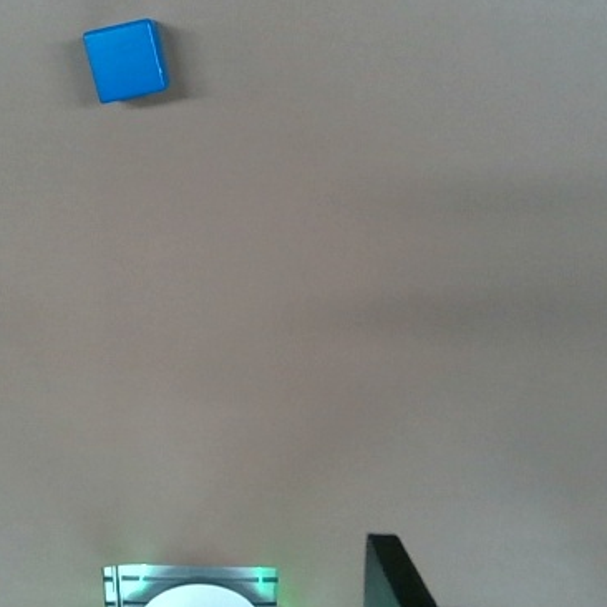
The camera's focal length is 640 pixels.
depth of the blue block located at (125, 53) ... 46.0 centimeters.
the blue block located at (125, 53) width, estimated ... 5.3 centimeters.
